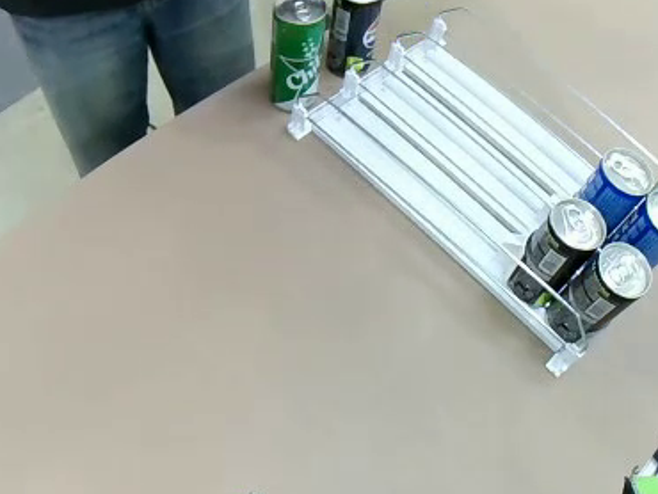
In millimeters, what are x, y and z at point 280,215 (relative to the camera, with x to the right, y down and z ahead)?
(-48, -31, 633)

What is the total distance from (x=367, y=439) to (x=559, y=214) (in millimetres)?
255

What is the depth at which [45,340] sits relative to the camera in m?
0.551

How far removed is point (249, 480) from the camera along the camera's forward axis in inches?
20.11

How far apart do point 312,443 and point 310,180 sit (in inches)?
10.51

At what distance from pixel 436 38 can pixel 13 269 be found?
54.5cm

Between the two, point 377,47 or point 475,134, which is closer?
point 475,134

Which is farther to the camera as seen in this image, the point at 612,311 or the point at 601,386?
the point at 601,386

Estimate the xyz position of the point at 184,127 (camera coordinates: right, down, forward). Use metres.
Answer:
(-0.156, -0.130, 0.675)

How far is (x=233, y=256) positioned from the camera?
60.8 cm

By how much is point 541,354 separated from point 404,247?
0.558ft

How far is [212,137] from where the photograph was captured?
0.672 m

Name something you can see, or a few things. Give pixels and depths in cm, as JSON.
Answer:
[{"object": "tabletop", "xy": [274, 334], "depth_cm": 57.5}]

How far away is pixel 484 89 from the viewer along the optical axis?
74.0 cm

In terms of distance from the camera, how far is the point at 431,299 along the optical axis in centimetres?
60.6

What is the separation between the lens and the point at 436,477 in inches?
20.70

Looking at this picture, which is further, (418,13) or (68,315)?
(418,13)

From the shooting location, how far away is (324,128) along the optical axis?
2.240 ft
